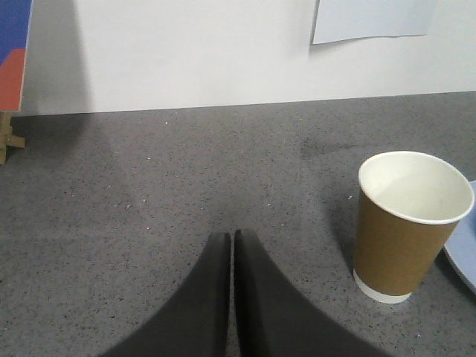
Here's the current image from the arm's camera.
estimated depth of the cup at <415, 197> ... 35.2cm
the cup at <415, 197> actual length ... 14.2cm
